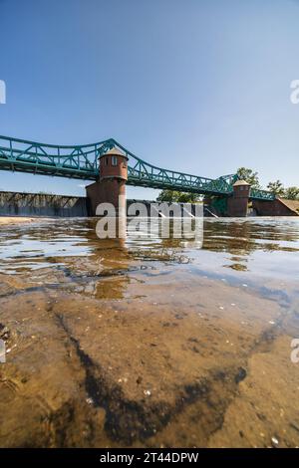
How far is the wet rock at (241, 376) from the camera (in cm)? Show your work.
Opposite edges: (244, 368), (237, 384)
Real size ≈ 8.6 cm
Apparent size = √((244 - 237)² + (384 - 368)²) = 17 px
Focal length ≈ 200 px
Distance from the camera = focal length × real size / apparent size = 200 × 8.6 / 17 = 101.2 cm
